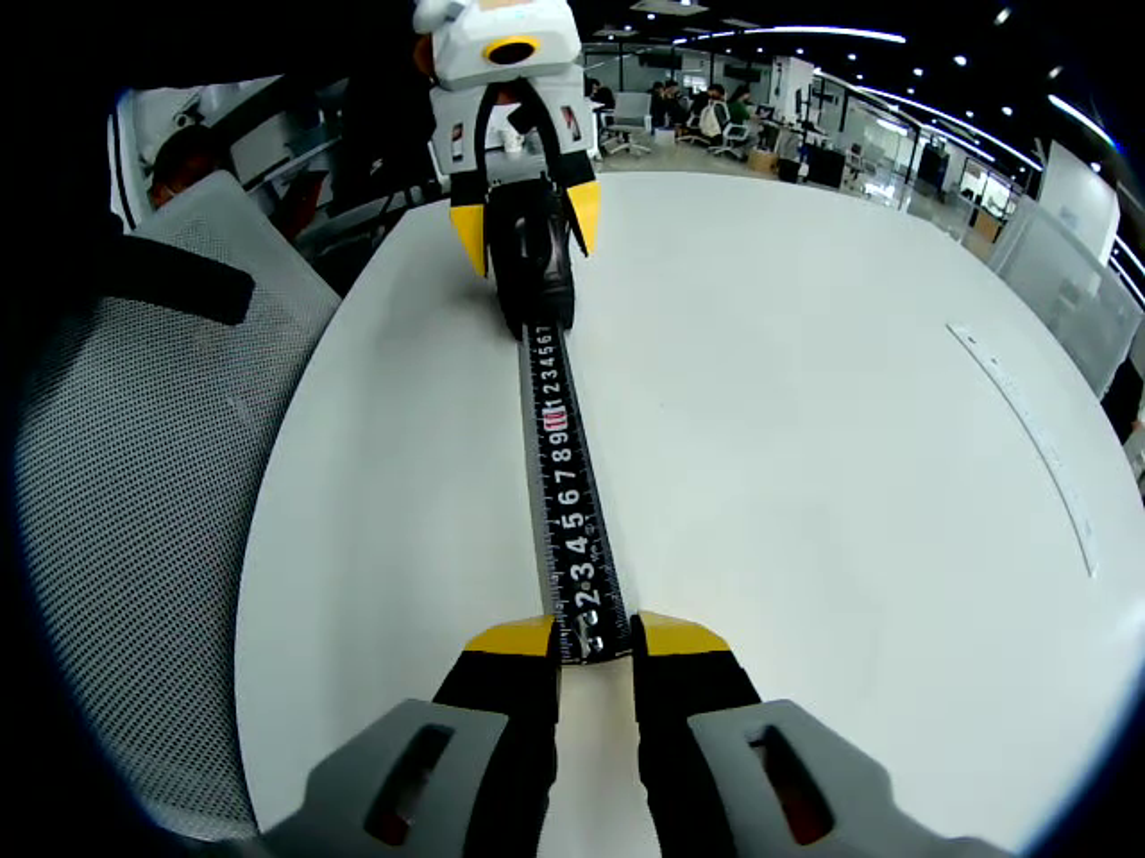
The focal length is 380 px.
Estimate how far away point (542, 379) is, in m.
0.18
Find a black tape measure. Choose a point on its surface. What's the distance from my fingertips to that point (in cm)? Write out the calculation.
Where the fingertips would meet: pixel (597, 613), depth ≈ 12.5 cm
Black tape measure: pixel (575, 549), depth ≈ 13.2 cm
Ahead = object depth - fingertip depth = 13.2 - 12.5 = 0.7 cm
Right of the fingertips ≈ -0.8 cm
Down from the fingertips ≈ -2.3 cm
Straight-line distance = √(ahead² + right² + down²) = √(0.7² + (-0.8)² + (-2.3)²) = 2.5 cm
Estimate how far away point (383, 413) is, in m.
0.19
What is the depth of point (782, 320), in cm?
23.0
